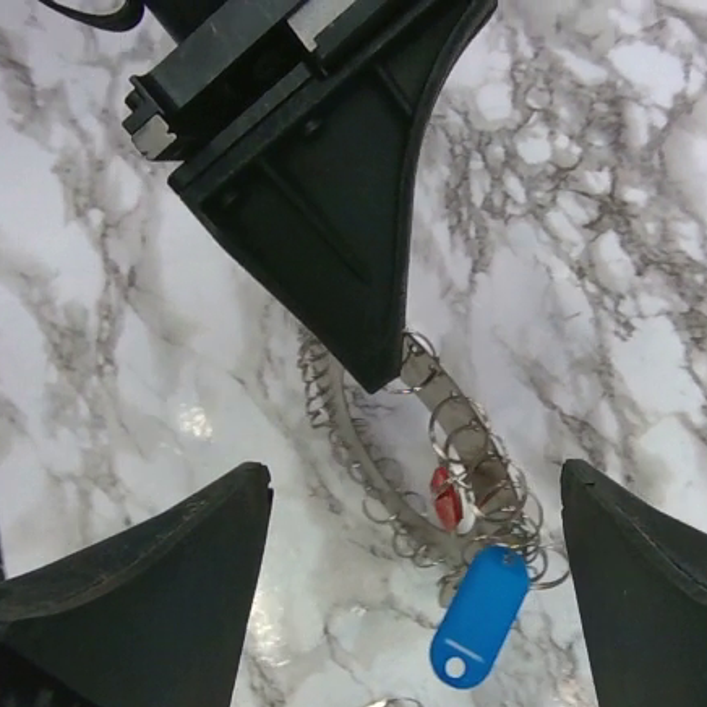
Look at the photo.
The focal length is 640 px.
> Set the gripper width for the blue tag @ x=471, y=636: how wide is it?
About 0.018 m.
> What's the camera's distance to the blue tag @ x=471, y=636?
About 0.181 m.
